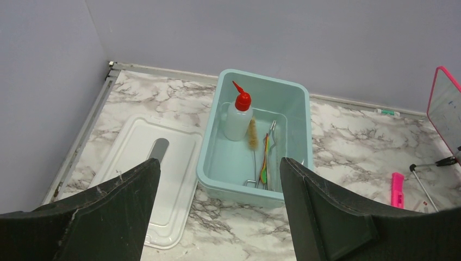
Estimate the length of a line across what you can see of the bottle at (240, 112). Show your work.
True size: about 5.8 cm
Opposite edges: (228, 110), (252, 114)
Size in pixels = sqrt((252 - 228)^2 + (114 - 110)^2) = 24 px
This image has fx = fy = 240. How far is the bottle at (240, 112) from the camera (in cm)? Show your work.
Depth = focal length * true size / size in pixels = 240 * 5.8 / 24 = 58.0 cm
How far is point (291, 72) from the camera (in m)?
0.700
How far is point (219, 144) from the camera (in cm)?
60.0
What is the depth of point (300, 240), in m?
0.109
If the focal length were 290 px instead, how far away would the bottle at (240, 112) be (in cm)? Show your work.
Depth = focal length * true size / size in pixels = 290 * 5.8 / 24 = 70.1 cm
